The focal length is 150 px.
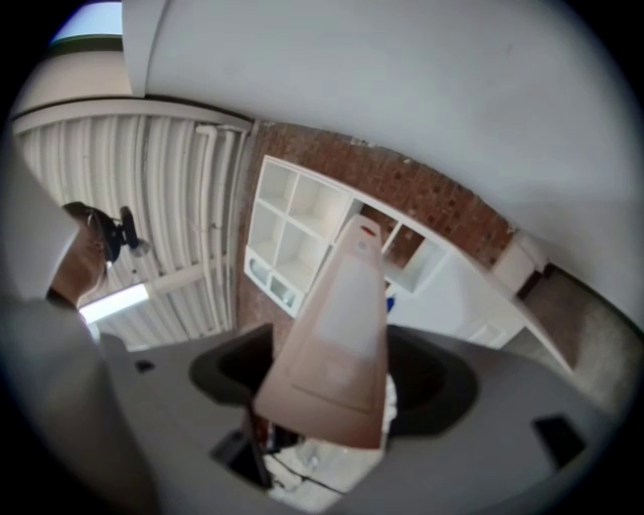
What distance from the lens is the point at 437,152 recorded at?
1.492 ft

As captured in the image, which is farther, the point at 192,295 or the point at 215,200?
the point at 192,295

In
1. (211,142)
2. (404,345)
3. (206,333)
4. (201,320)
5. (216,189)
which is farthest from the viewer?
(206,333)

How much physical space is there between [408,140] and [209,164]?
1.440 meters

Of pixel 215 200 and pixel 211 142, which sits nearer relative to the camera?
pixel 211 142

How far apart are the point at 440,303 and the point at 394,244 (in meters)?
0.546

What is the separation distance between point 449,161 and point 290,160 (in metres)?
1.089

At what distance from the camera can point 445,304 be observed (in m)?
0.380

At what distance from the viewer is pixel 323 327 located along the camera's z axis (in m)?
0.079

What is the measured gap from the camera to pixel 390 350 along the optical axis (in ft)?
0.245

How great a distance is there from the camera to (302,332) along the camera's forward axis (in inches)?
2.91

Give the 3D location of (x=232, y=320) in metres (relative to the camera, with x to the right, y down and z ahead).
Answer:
(-1.782, 1.296, 2.544)

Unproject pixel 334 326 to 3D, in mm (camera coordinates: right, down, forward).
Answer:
(6, 41, 81)

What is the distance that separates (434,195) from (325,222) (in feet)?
2.252

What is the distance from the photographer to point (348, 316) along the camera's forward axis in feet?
0.290

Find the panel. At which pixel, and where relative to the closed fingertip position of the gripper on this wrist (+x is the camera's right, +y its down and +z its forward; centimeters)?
(337,342), offset (1.4, -0.6, -3.3)

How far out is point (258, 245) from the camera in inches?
47.61

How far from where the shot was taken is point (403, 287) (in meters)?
0.662
